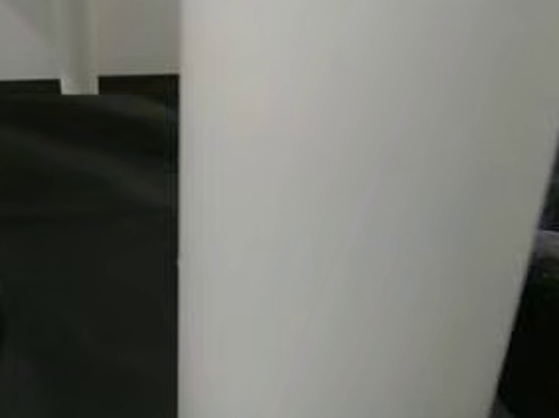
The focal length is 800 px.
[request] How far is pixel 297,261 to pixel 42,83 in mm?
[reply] ~561mm.
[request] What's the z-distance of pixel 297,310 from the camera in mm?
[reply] ~69mm.
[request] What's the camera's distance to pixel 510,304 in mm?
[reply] ~75mm.
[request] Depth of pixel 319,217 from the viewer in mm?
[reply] ~66mm.
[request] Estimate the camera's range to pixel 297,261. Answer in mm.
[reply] ~68mm.
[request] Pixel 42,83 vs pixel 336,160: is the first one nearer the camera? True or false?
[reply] False.
